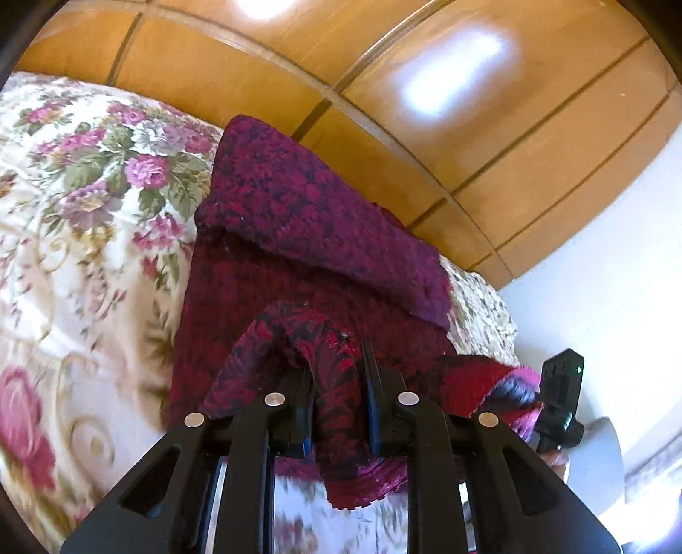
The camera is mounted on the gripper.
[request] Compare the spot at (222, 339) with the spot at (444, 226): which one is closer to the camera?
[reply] spot at (222, 339)
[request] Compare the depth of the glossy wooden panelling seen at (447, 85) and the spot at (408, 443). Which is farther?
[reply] glossy wooden panelling seen at (447, 85)
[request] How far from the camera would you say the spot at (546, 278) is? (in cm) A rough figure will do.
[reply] 105
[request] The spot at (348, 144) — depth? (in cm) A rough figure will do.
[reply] 49
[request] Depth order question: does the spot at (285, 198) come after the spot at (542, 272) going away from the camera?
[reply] no
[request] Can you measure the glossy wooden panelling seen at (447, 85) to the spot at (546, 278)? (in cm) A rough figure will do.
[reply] 113
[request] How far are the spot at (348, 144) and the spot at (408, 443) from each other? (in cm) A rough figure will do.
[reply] 54
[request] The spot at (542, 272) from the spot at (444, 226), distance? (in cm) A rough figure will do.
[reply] 79
